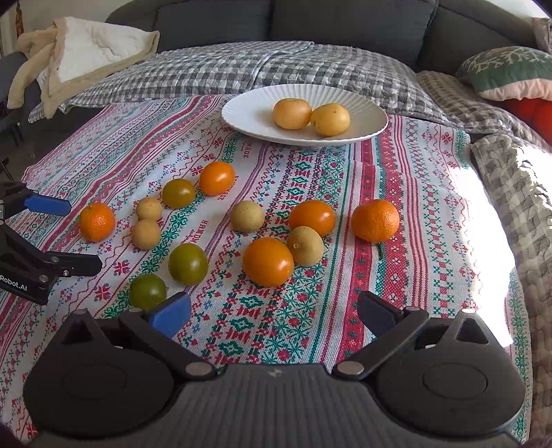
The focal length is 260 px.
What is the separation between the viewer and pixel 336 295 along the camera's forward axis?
166 millimetres

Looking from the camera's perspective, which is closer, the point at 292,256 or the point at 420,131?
the point at 292,256

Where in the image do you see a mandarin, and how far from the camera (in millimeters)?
(96, 221), 189 millimeters

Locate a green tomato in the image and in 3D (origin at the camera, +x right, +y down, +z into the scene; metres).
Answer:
(148, 291), at (-0.083, 0.038, 0.152)

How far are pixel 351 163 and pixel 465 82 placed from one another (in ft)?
2.02

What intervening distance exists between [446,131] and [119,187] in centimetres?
44.3

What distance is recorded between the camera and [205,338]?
148 mm

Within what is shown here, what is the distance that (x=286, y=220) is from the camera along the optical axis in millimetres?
219

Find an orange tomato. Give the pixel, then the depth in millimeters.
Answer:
[268, 261], 164 millimeters

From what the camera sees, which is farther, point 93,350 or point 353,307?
point 353,307

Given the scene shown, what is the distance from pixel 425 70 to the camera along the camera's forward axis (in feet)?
2.00

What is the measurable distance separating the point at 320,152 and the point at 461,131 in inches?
9.34

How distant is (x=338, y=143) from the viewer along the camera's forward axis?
9.14 inches

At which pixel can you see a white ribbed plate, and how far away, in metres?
(248,114), 0.322 metres

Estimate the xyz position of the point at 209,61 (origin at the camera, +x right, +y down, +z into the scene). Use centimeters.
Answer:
(-14.0, -37.5, 45.5)

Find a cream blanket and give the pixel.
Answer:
(86, 55)

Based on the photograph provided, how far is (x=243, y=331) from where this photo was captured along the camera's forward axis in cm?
14.9

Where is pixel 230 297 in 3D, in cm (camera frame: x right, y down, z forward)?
(-3.0, 4.3, 17.0)

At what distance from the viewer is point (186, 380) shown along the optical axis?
0.05m

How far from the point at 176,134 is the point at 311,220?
259 mm

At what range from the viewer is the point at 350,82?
0.37 meters

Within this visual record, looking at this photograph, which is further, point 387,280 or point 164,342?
point 387,280
